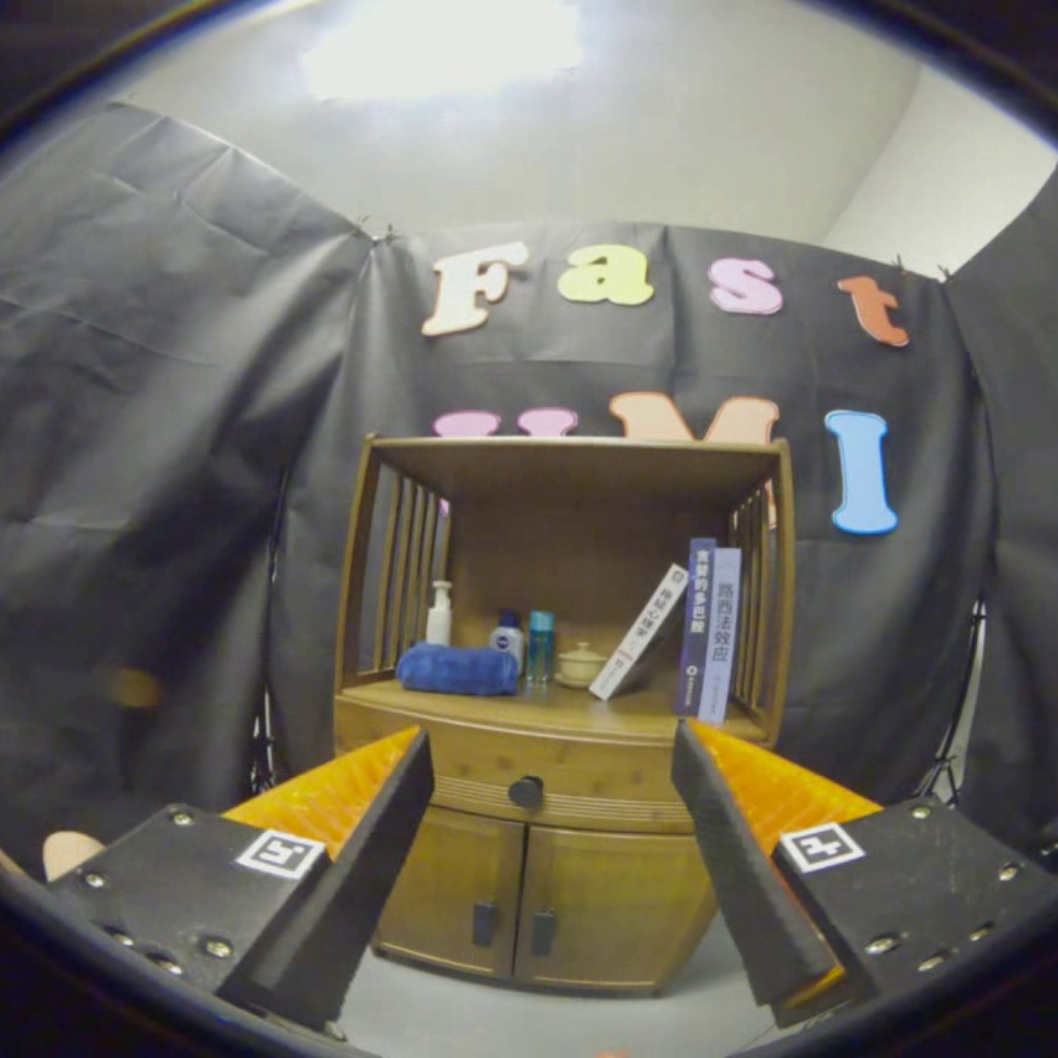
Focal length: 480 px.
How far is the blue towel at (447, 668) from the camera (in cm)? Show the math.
True span ≈ 16.9 cm
Edges: (397, 665), (517, 674)
Span in pixels = √((517 − 397)² + (674 − 665)²) = 120 px
Distance from the camera = focal length × true span / span in pixels = 480 × 16.9 / 120 = 67.6 cm
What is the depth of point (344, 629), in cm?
56.3
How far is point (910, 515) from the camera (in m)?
0.850
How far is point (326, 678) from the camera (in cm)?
85.8
